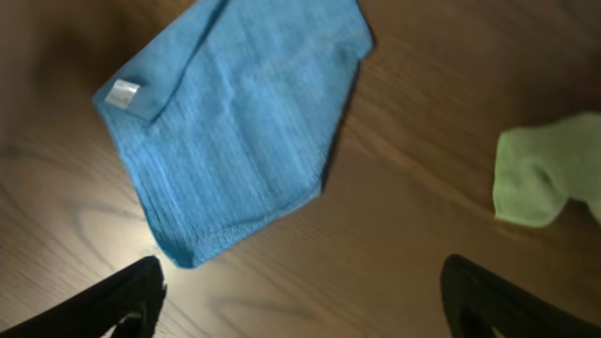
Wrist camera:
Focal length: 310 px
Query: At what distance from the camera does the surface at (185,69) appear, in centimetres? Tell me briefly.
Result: The surface at (185,69) has a depth from the camera of 33.4 centimetres.
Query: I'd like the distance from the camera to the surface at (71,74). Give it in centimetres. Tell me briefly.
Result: The surface at (71,74) sits 33.8 centimetres from the camera.
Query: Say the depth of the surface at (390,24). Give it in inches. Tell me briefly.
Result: The surface at (390,24) sits 13.1 inches from the camera.
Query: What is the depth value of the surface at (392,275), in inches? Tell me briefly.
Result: From the lens, the surface at (392,275) is about 13.0 inches away.
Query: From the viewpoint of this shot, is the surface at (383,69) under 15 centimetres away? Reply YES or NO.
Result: NO
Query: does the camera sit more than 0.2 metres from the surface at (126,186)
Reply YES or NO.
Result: YES
